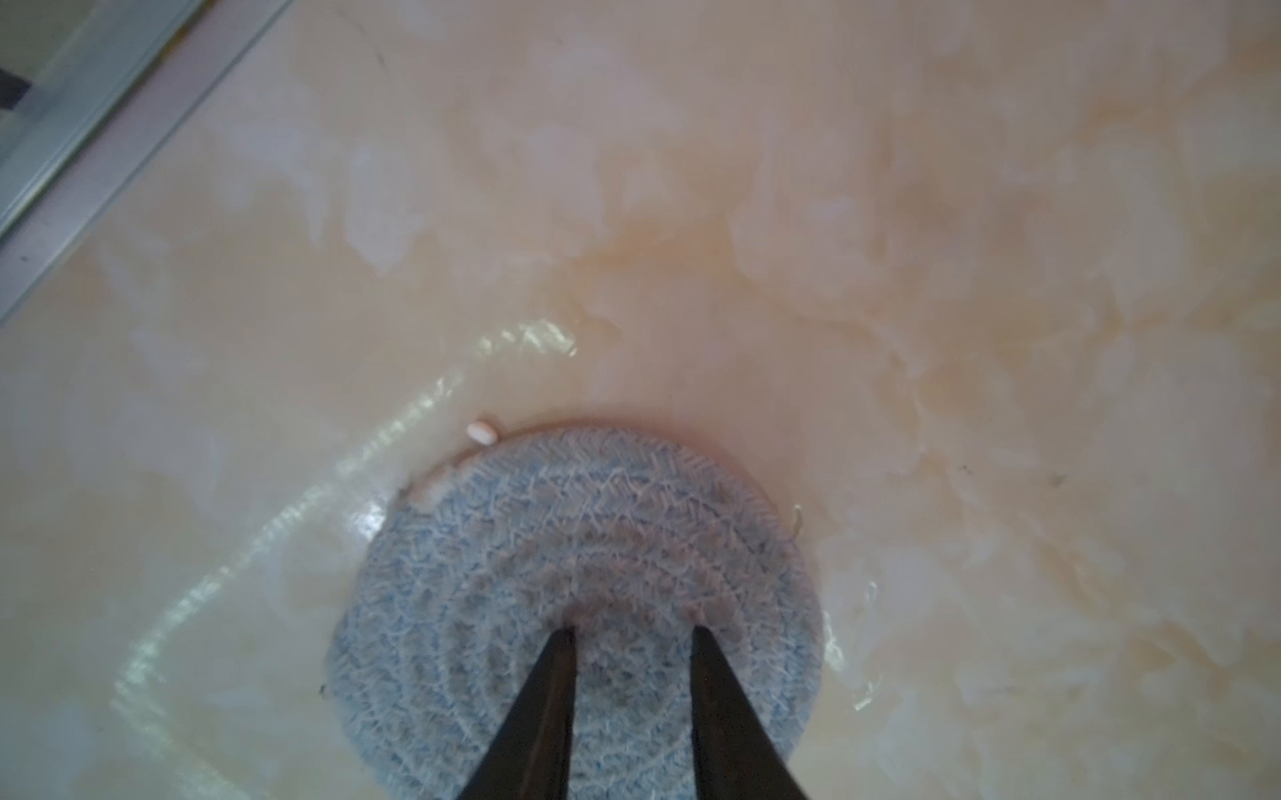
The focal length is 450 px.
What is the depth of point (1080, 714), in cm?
11.0
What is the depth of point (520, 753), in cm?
6.3
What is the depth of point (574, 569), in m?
0.094
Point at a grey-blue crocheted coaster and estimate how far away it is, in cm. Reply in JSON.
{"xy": [594, 529], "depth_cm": 9.3}
